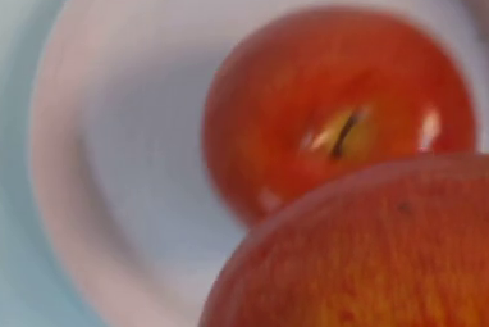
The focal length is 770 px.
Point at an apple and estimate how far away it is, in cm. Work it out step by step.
Pixel: (333, 90)
Edges: (203, 140), (450, 59)
Size in pixels = sqrt((450 - 203)**2 + (140 - 59)**2) = 260 px
True size ~ 7.2 cm
Distance = focal length * true size / size in pixels = 770 * 7.2 / 260 = 21.3 cm
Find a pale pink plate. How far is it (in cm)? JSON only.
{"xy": [140, 230], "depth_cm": 30.3}
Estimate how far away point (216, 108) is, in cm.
22.5
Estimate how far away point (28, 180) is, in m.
0.295
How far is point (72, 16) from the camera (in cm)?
28.1
